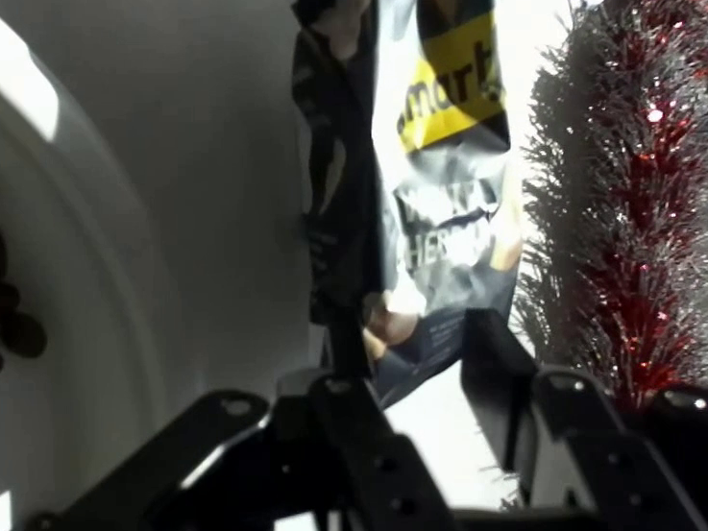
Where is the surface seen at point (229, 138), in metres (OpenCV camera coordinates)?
(-0.036, -0.036, 0.199)

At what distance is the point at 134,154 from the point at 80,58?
26 millimetres

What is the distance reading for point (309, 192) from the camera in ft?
0.584

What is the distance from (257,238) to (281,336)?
0.031m

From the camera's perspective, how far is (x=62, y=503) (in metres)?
0.142

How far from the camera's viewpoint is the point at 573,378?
0.134 meters

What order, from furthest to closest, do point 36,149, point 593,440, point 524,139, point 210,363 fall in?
point 524,139 > point 210,363 > point 36,149 > point 593,440

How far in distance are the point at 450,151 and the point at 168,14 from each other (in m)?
0.083

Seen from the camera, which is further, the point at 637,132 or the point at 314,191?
the point at 637,132

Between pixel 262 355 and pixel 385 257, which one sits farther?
pixel 262 355

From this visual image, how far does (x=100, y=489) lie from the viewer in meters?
0.096

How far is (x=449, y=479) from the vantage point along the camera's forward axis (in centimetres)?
28.1

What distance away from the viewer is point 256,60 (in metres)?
0.210

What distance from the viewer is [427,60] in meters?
0.181

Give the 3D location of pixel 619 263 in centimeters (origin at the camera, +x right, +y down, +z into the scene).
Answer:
(14.1, -0.1, 39.2)

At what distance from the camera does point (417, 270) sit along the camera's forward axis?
0.566 ft

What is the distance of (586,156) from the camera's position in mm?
410

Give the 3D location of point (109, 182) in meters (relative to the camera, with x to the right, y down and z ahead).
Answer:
(-0.049, -0.017, 0.138)

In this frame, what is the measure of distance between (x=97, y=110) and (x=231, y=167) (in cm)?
4.4

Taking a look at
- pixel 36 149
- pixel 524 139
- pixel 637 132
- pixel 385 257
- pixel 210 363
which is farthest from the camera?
pixel 637 132

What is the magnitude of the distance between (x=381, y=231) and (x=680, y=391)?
68 mm

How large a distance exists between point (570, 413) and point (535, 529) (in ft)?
0.100
